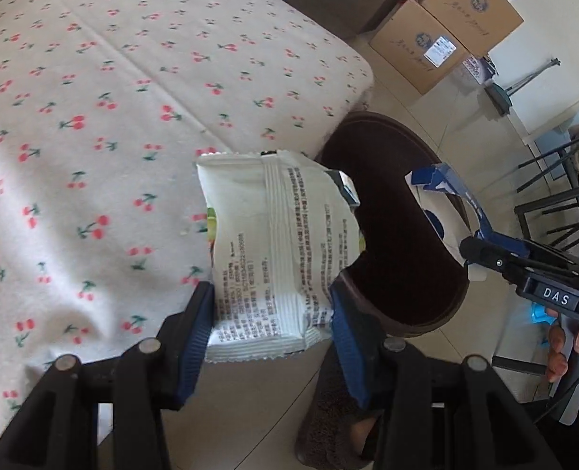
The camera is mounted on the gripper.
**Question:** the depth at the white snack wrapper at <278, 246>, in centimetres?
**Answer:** 12.5 centimetres

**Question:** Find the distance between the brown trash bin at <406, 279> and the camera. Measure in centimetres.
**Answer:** 42.1 centimetres

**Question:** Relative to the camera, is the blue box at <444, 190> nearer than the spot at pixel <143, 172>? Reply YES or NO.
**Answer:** NO

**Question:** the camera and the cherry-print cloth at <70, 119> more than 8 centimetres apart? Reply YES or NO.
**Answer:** YES

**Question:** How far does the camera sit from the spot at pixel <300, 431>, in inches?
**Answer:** 17.7 inches

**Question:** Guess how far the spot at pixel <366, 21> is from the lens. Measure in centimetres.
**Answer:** 82.3 centimetres

